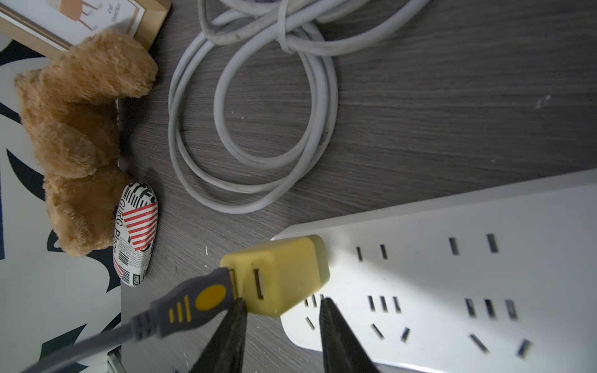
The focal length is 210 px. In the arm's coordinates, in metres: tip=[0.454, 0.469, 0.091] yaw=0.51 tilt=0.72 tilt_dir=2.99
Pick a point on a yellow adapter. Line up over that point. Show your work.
Yellow adapter: pixel (281, 274)
Spot straight below the gripper: (288, 307)
Offset right in the image ≈ -0.002 m
Offset up in the image ≈ 0.016 m
Image right, in the arm's axes = (cos(yaw), sin(yaw)) = (cos(0.51), sin(0.51)) = (0.873, 0.488)
Image up, in the arm's axes = (-sin(yaw), cos(yaw)) = (-0.488, 0.873)
Move = offset right × image right + offset up × image up = -0.002 × (0.873, 0.488) + 0.016 × (-0.488, 0.873) = (-0.010, 0.013) m
Target = tip + move = (0.454, 0.469) + (-0.010, 0.013) = (0.444, 0.482) m
Length of the move = √((-0.010)² + 0.013²) = 0.016 m
Lined up before moving (within 0.02 m)? 0.016 < 0.02, so yes
